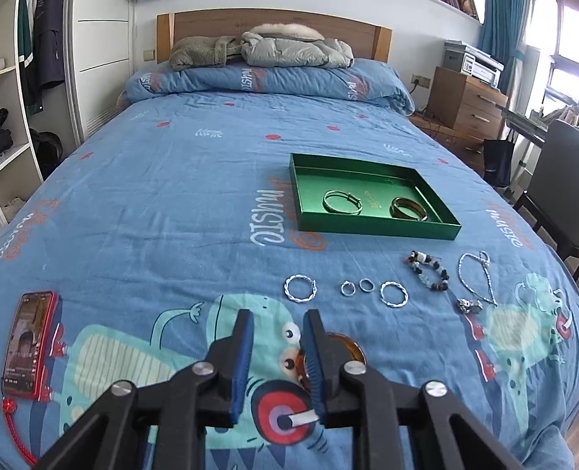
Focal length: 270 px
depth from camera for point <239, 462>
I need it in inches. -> ~6.9 inches
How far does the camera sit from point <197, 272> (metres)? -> ~0.330 metres
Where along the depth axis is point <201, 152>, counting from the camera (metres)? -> ~0.602 metres
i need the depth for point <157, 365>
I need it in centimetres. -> ~23.6 centimetres
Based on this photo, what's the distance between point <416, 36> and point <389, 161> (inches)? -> ~64.0 inches
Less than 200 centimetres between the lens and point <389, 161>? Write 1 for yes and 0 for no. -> 1
